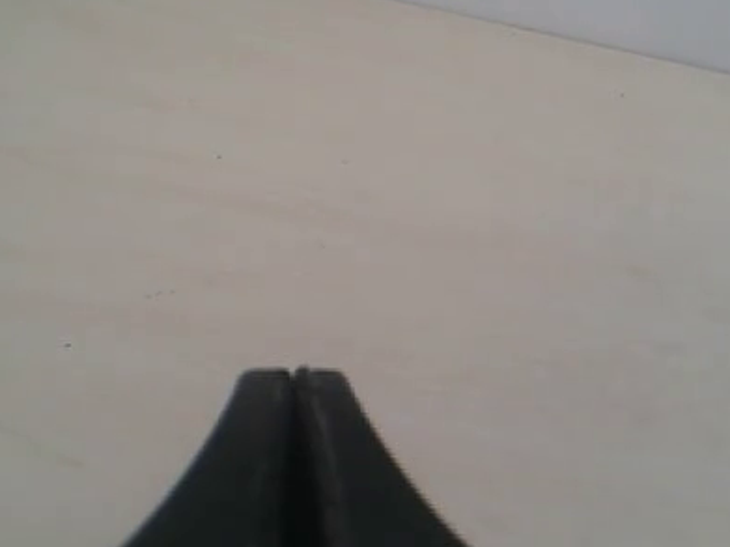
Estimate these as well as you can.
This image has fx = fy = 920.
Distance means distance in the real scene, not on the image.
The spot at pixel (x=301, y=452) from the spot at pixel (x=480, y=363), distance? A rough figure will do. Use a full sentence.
In the real scene, the spot at pixel (x=301, y=452) and the spot at pixel (x=480, y=363) are separated by 12 in, point to point.
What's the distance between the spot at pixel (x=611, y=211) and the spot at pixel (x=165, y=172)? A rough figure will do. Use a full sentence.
As the crow flies, the spot at pixel (x=611, y=211) to the spot at pixel (x=165, y=172) is 10 in.
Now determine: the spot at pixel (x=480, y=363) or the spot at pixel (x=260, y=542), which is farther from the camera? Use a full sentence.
Between the spot at pixel (x=480, y=363) and the spot at pixel (x=260, y=542), the one lying at greater depth is the spot at pixel (x=480, y=363).
